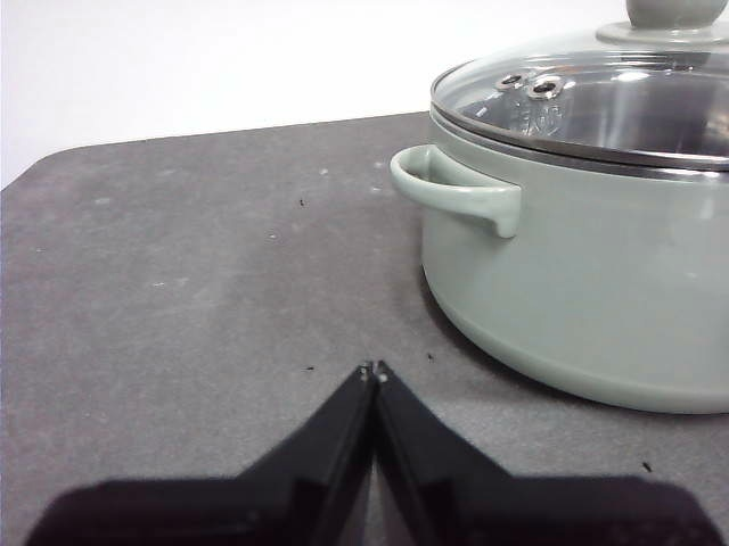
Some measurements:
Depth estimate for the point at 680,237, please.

19.7 cm

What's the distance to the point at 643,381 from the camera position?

23.5 cm

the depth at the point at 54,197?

56.7 cm

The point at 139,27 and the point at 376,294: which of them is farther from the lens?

the point at 139,27

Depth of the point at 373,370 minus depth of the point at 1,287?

-28.7 cm

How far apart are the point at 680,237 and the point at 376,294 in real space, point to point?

20.7 cm

